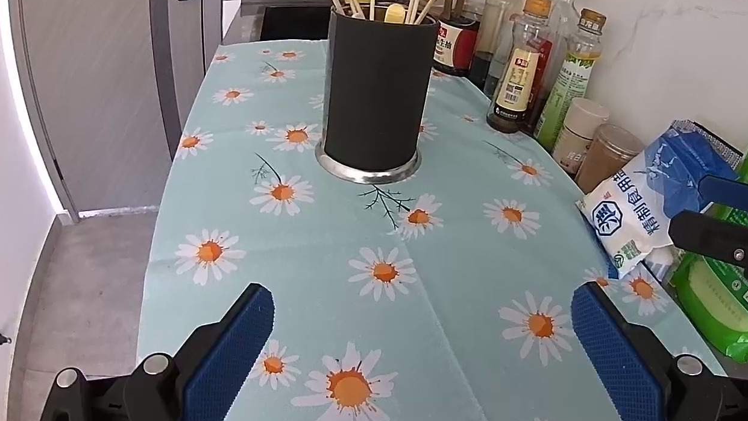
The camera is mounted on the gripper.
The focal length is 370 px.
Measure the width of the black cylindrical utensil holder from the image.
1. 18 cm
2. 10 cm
2.
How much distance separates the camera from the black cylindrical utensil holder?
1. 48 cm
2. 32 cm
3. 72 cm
2.
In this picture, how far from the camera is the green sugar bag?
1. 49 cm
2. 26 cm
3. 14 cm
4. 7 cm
2.
